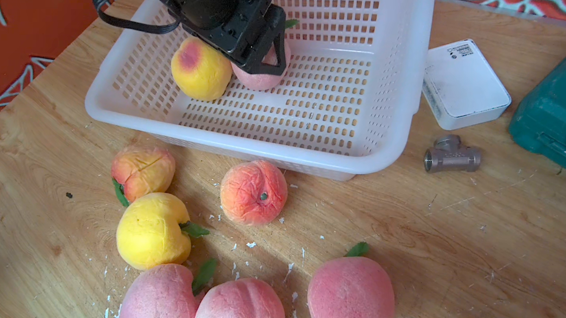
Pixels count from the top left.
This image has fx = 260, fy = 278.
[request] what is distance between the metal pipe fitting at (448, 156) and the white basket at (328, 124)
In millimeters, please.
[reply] 140 millimeters.
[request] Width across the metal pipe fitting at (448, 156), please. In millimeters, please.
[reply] 37 millimeters.
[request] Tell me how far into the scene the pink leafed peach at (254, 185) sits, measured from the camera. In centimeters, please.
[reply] 26.4 centimeters.
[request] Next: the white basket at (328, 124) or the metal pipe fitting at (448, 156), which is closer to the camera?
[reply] The metal pipe fitting.
